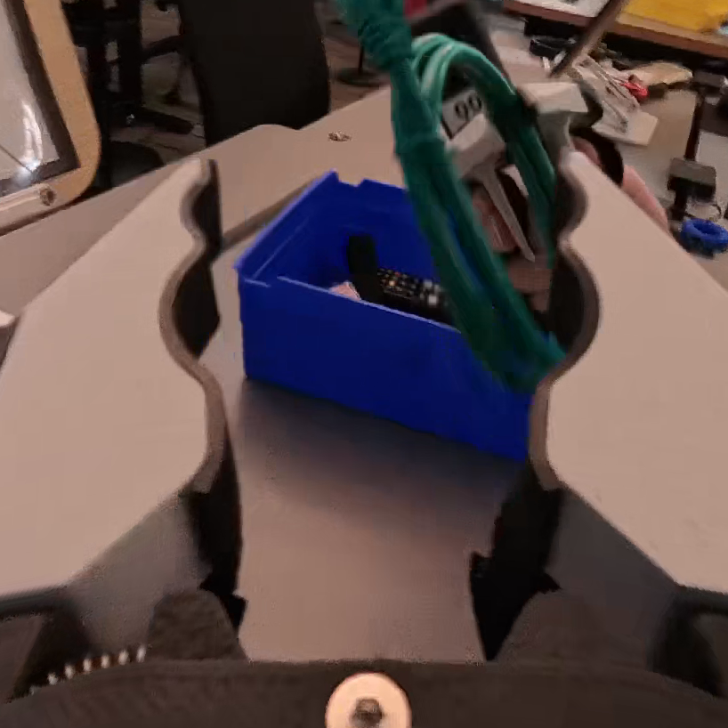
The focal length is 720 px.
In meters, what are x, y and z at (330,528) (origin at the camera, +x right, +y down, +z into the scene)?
(-0.019, 0.093, 0.478)

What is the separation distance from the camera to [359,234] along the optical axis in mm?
670

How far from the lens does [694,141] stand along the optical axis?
132.0 cm

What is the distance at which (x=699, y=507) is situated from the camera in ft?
0.234

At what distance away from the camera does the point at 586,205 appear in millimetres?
110

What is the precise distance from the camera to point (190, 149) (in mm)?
2626

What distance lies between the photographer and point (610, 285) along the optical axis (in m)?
0.095

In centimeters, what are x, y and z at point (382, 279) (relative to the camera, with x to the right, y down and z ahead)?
(1.9, -8.8, 66.9)

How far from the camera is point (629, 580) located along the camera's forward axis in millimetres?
69

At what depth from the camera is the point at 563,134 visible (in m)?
0.260

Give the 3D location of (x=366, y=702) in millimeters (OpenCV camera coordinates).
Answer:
(0, 23, 59)

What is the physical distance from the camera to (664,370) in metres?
0.084
